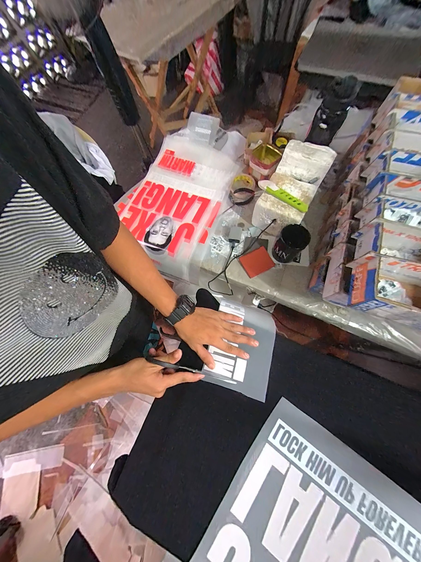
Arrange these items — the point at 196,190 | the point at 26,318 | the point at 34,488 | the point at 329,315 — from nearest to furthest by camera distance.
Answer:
the point at 26,318 < the point at 329,315 < the point at 196,190 < the point at 34,488

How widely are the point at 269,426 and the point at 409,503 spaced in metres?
0.243

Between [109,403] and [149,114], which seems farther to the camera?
[149,114]

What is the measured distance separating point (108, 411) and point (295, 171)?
157.1cm

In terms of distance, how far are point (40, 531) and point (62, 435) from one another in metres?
0.412

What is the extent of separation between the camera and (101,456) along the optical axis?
3.473ft

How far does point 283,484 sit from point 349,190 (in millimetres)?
701

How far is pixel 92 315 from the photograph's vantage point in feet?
0.986

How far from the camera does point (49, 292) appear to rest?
0.754 feet

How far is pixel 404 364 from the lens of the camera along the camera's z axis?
72.5 cm

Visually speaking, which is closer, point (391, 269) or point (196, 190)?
point (391, 269)

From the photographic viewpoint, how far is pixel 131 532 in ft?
3.094

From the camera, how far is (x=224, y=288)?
0.819 metres

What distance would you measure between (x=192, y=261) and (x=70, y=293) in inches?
15.05

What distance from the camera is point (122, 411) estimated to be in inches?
43.89

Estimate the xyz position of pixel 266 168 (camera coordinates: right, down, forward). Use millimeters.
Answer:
(188, -382, 616)

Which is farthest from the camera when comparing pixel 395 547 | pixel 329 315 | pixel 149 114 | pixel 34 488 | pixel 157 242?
pixel 149 114

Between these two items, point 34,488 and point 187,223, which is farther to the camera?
point 34,488

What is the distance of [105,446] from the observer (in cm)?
106.6

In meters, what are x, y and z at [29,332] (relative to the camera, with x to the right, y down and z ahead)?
(-0.218, 0.062, 0.219)

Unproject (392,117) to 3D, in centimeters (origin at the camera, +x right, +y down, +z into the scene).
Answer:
(45.2, -40.6, 45.0)

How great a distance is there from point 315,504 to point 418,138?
0.793m

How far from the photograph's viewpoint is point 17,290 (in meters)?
0.198
